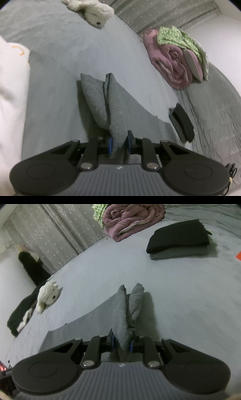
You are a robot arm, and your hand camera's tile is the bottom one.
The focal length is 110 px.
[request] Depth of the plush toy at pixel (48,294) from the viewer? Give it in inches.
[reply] approximately 21.4 in
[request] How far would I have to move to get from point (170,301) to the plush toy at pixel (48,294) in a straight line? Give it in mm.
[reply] approximately 620 mm
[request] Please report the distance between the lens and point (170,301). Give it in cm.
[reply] approximately 21.2 cm
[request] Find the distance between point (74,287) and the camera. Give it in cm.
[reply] approximately 53.1 cm
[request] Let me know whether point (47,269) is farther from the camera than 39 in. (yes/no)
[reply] yes
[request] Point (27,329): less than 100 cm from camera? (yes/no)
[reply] yes
